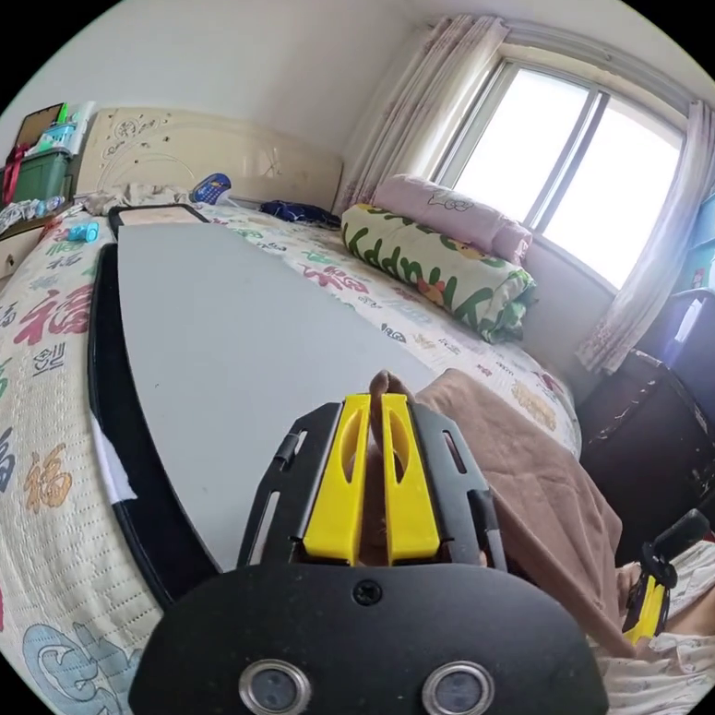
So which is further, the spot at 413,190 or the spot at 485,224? spot at 413,190
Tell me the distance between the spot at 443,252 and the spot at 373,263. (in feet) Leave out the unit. 1.4
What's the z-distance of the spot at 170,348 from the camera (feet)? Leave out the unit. 1.1
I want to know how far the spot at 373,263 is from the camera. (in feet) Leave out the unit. 4.7
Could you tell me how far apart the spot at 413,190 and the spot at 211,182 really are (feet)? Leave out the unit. 4.9
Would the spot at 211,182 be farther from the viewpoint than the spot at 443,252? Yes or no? Yes
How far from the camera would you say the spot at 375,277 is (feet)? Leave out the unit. 4.0
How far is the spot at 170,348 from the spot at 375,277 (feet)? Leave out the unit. 3.4
